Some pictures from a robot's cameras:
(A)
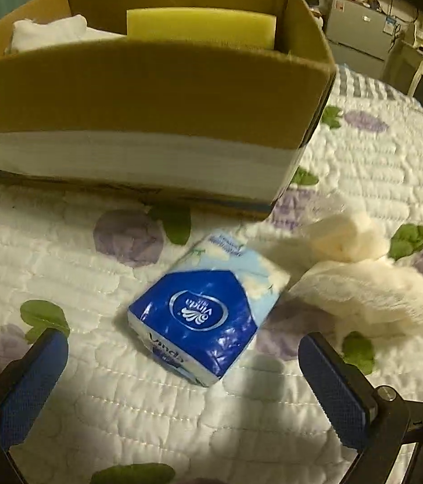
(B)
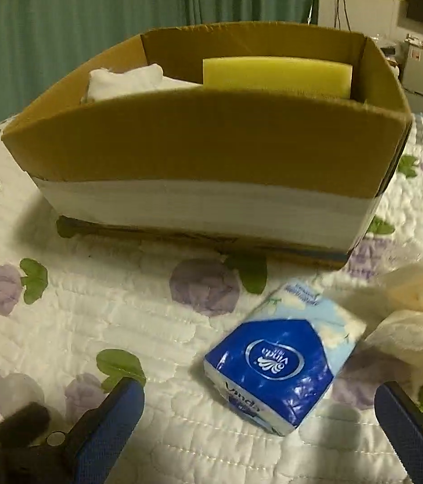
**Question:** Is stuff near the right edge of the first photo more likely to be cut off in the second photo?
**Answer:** yes

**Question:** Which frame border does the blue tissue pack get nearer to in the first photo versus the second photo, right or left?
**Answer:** left

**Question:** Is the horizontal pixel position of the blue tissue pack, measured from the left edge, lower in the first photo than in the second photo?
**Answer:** yes

